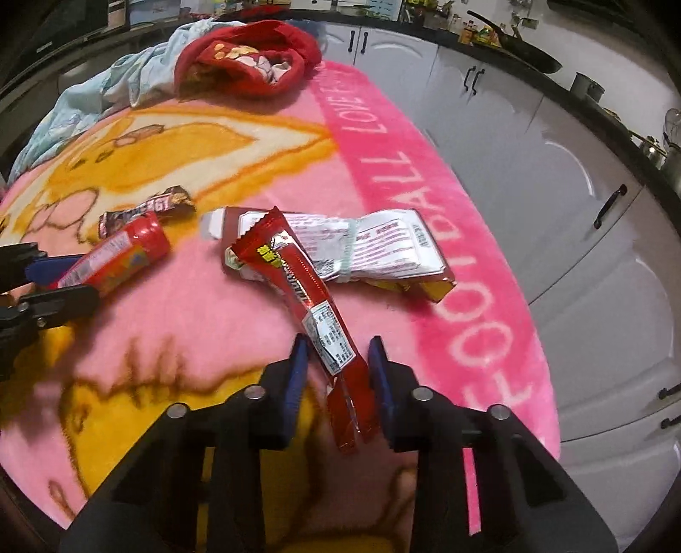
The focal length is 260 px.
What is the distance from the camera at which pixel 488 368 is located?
12.5cm

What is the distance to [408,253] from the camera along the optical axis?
0.394 feet

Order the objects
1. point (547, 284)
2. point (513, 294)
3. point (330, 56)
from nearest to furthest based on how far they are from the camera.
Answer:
point (513, 294)
point (547, 284)
point (330, 56)

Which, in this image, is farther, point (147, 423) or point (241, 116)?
point (241, 116)

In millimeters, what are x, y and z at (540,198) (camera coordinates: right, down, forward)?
(542, -217, 520)

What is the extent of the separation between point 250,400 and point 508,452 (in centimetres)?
7.9

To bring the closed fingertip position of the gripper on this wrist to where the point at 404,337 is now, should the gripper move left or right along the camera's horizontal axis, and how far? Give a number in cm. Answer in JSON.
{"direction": "right", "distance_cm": 3.3}

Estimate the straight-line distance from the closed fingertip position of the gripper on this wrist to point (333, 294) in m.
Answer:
0.03

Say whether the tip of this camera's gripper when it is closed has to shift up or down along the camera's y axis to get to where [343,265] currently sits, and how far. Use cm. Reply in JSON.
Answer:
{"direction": "up", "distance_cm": 4.3}

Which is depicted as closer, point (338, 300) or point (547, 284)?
point (338, 300)

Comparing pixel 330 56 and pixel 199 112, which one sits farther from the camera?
pixel 330 56

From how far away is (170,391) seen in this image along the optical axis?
0.10 m

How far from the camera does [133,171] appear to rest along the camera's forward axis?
178 millimetres

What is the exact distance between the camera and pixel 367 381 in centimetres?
10.4

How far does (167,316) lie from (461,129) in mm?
1156

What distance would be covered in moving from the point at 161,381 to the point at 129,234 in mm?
83

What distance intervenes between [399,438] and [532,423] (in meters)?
0.12

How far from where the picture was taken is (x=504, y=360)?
0.13 metres

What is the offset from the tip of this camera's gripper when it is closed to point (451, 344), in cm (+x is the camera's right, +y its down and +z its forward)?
(6.1, -0.1, 0.1)

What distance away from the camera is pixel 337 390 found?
0.10 metres

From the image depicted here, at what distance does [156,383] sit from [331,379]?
86mm

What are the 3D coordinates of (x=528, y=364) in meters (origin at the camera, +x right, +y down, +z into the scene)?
(0.122, 0.055, 0.128)

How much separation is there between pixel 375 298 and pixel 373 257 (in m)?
0.03

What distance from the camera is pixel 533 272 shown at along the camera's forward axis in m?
0.56

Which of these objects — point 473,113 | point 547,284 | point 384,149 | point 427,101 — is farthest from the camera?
point 427,101

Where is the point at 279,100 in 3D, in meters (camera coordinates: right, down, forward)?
(-0.077, -0.237, 0.281)

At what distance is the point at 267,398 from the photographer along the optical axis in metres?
0.07
